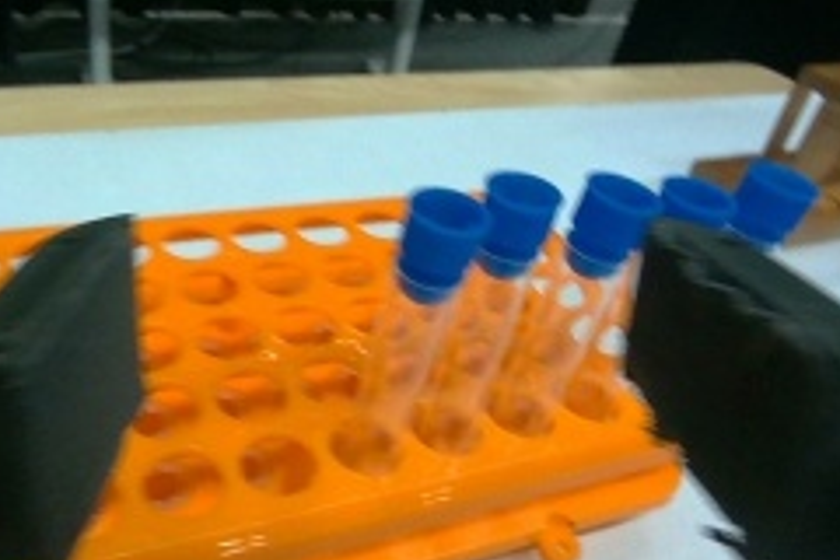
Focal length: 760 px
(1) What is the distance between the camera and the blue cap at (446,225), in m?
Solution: About 0.154 meters.
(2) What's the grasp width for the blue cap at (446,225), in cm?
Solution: Around 1.4 centimeters, I'd say.
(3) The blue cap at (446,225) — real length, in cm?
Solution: Estimated 2.4 centimeters.
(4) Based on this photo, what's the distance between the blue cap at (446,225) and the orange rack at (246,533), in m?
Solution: 0.078 meters
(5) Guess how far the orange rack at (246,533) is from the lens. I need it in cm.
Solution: It's roughly 16.3 centimeters from the lens.
